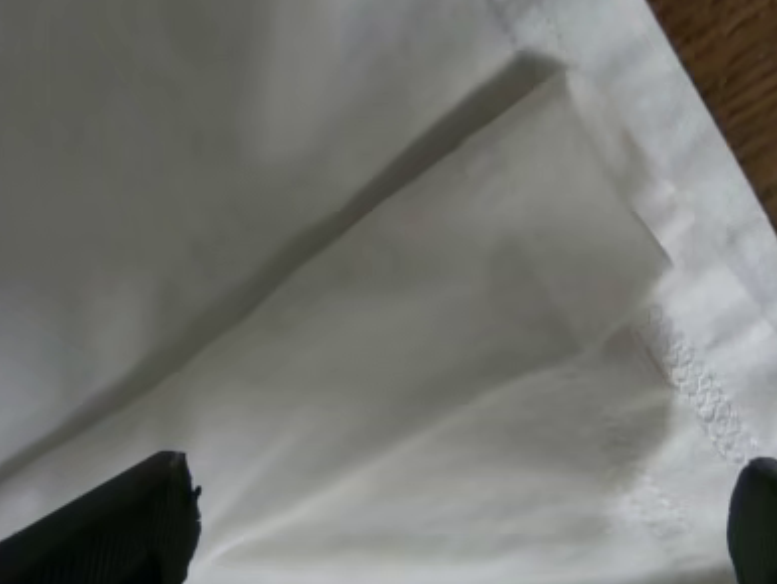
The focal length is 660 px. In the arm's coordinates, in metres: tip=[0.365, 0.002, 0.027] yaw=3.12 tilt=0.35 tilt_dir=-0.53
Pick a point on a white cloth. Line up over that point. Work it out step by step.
White cloth: at (158, 77)
Going straight down, the gripper lands at: (520, 380)
Offset right in the image ≈ -0.080 m
Offset up in the image ≈ 0.057 m
Image right, in the arm's axes = (cos(yaw), sin(yaw)) = (cos(3.12), sin(3.12)) = (-1.000, 0.022)
Image up, in the arm's axes = (-sin(yaw), cos(yaw)) = (-0.022, -1.000)
Move = offset right × image right + offset up × image up = -0.080 × (-1.000, 0.022) + 0.057 × (-0.022, -1.000) = (0.079, -0.059) m
Target = tip + move = (0.365, 0.002) + (0.079, -0.059) = (0.444, -0.057) m
Length of the move = √(0.079² + (-0.059)²) = 0.099 m
Already lined up (within 0.02 m)? 0.099 ≥ 0.02, so no
